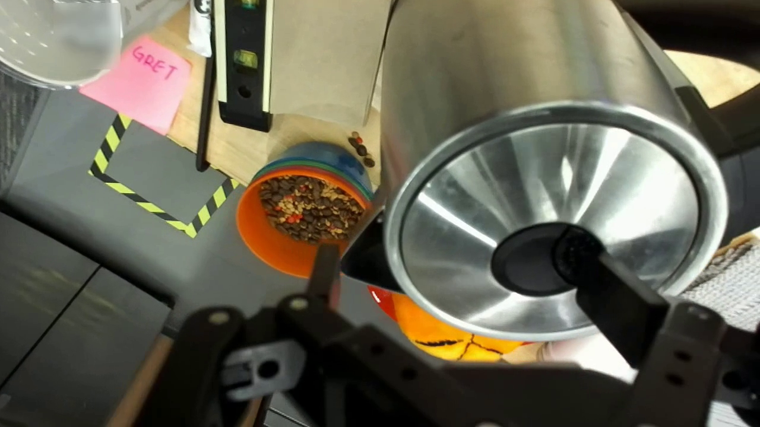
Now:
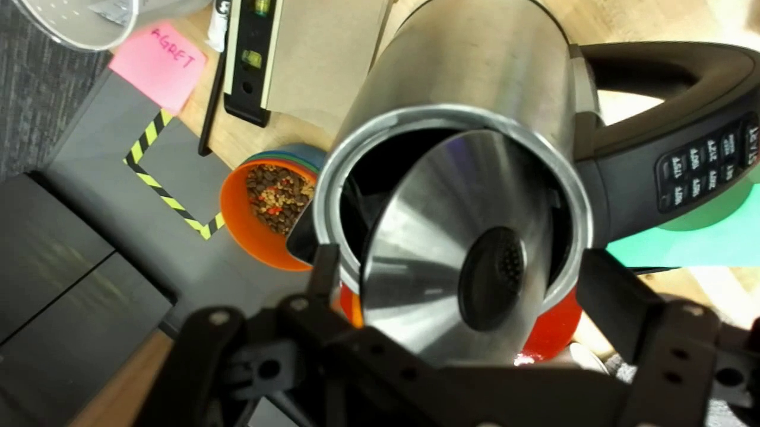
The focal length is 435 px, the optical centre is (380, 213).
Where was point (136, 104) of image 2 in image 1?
[89, 110]
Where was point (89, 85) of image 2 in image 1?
[34, 98]
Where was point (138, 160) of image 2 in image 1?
[104, 169]
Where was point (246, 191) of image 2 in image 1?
[261, 203]
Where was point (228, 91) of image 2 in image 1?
[223, 99]
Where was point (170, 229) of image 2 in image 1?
[152, 234]
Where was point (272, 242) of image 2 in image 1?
[292, 249]
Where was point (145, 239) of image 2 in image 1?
[129, 249]
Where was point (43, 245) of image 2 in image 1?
[23, 273]
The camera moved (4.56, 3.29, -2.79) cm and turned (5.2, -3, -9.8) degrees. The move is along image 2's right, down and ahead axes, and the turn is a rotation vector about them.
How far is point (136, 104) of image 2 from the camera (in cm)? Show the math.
Same point in image 1: (89, 110)
Lens distortion: small
With the camera's turn undone = (89, 110) rotated by (-5.2, 3, 9.8) degrees = (144, 110)
Parallax in x = 144 − 136 = 8 px, too small to triangulate
Depth ≈ 175.1 cm
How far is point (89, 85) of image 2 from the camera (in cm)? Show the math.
Same point in image 1: (34, 98)
Lens distortion: small
With the camera's turn undone = (34, 98) rotated by (-5.2, 3, 9.8) degrees = (97, 91)
Parallax in x = 97 − 89 = 8 px, too small to triangulate
Depth ≈ 176.5 cm
